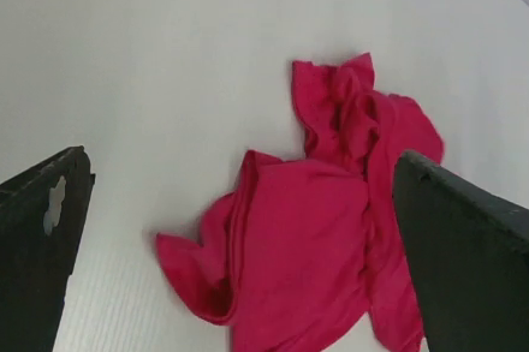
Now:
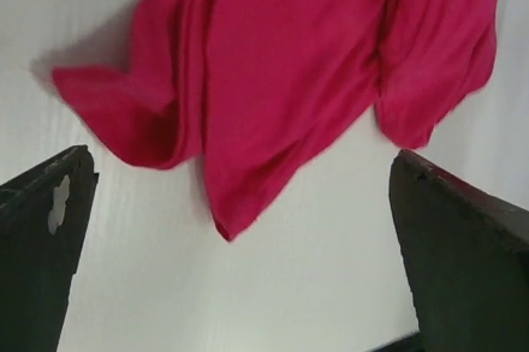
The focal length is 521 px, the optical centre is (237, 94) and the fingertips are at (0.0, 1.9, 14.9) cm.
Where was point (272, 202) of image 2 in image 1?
out of view
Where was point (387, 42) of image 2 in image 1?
[370, 254]
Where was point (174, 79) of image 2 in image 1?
[227, 263]
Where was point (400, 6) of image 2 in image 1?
[377, 230]
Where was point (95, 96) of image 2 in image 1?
[178, 257]
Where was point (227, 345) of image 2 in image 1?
out of view
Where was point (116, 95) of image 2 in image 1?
[191, 260]
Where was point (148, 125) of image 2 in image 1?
[208, 291]
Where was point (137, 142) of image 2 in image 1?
[200, 300]
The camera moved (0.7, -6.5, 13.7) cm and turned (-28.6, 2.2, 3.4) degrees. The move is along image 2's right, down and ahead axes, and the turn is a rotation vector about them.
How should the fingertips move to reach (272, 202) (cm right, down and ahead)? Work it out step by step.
In image 1: out of view, so can't triangulate
Estimated depth ≈ 31.1 cm
Right of the camera = (x - centre x) · depth / focal length = (272 - 237) · 31.1 / 521 = 2.1 cm
Down from the camera = (y - centre y) · depth / focal length = (202 - 94) · 31.1 / 521 = 6.4 cm
Offset = (right, down, depth) - fingertips = (2.1, 6.4, 31.1) - (0.0, 1.9, 14.9) = (2.1, 4.5, 16.2) cm
Between the fingers? no
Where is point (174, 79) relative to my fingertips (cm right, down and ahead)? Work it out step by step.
In image 1: (227, 263)
Lens distortion: small
Corrected for the turn = (227, 263) rotated by (28.6, -2.2, -3.4) degrees = (209, -3)
Shift in y = -3 - 79 = -82 px
Pixels from centre = -3 - 94 = -97 px
Depth = (focal length · move down - pixels from centre · move ahead) / shift = (521 · (-6.5) - (-97) · 13.7) / (-82) = (-3386.5 - (-1328.9)) / (-82) = -2057.6 / (-82) = 25.1 cm
Right of the camera = (x - centre x) · depth / focal length = (174 - 237) · 25.1 / 521 = -3.0 cm
Down from the camera = (y - centre y) · depth / focal length = (79 - 94) · 25.1 / 521 = -0.7 cm
Offset = (right, down, depth) - fingertips = (-3.0, -0.7, 25.1) - (0.0, 1.9, 14.9) = (-3.0, -2.6, 10.2) cm
Between the fingers? no
